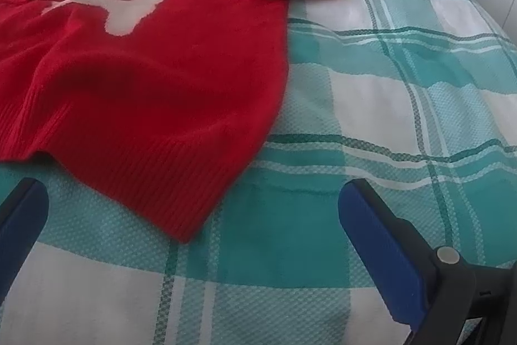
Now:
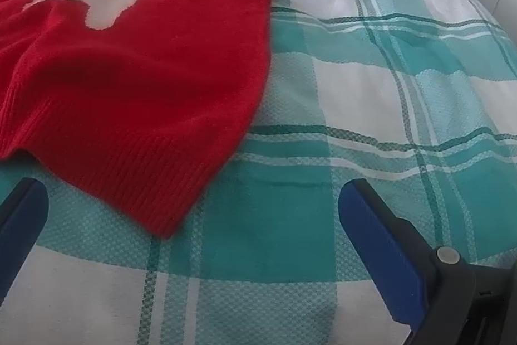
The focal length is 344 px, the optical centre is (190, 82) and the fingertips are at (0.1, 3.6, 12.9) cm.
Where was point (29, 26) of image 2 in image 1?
[47, 30]
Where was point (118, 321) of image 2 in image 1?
[132, 324]
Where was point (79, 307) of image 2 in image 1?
[91, 309]
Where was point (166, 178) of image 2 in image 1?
[186, 184]
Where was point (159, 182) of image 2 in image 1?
[179, 187]
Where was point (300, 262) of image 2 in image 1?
[314, 267]
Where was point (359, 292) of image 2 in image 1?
[370, 298]
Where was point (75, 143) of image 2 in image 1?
[96, 147]
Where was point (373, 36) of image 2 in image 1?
[387, 48]
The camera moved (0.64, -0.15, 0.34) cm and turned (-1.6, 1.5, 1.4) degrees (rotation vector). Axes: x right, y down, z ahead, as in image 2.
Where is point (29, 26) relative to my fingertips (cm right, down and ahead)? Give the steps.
In image 1: (47, 30)
Lens distortion: too large to triangulate
Depth by eye ≈ 28.1 cm
Right of the camera ≈ -14.3 cm
Down from the camera ≈ -5.0 cm
From the fingertips = (right, down, depth) - fingertips = (-14.3, -5.0, 28.1) - (0.1, 3.6, 12.9) = (-14.4, -8.6, 15.2) cm
Between the fingers? no
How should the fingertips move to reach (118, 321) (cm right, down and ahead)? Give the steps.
In image 1: (132, 324)
Lens distortion: too large to triangulate
Depth by eye ≈ 13.5 cm
Right of the camera ≈ -3.5 cm
Down from the camera ≈ 11.6 cm
From the fingertips = (right, down, depth) - fingertips = (-3.5, 11.6, 13.5) - (0.1, 3.6, 12.9) = (-3.6, 8.0, 0.6) cm
Between the fingers? no
